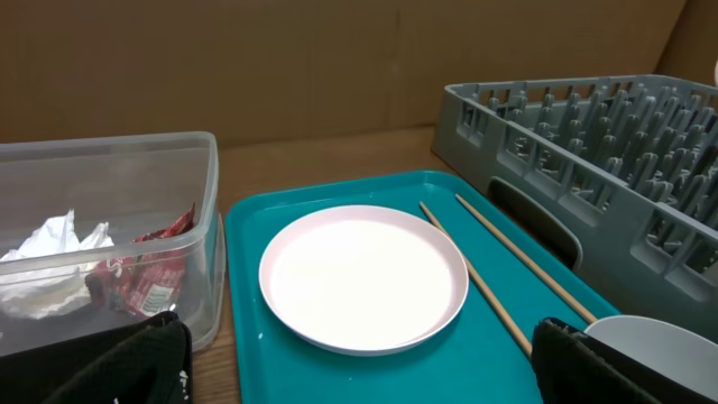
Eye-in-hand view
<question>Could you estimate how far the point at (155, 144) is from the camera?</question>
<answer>0.351 m</answer>
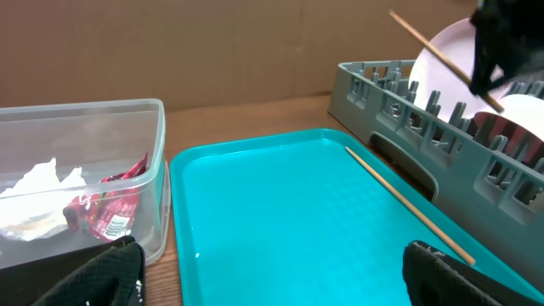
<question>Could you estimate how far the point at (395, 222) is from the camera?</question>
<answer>0.336 m</answer>
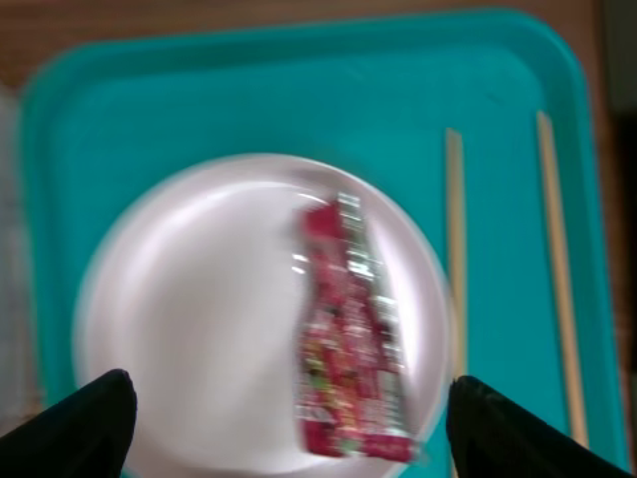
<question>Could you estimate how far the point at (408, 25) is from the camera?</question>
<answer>0.241 m</answer>
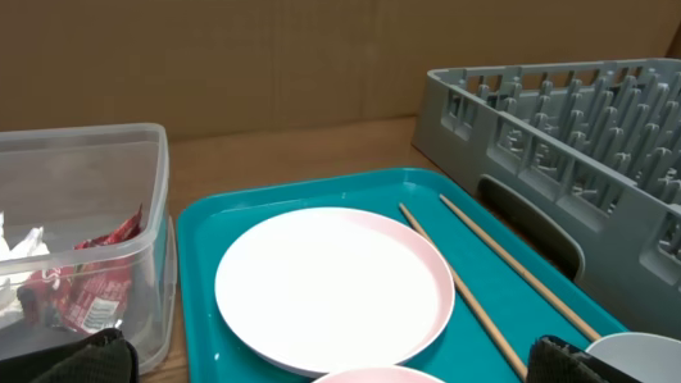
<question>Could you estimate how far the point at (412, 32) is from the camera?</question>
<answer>0.628 m</answer>
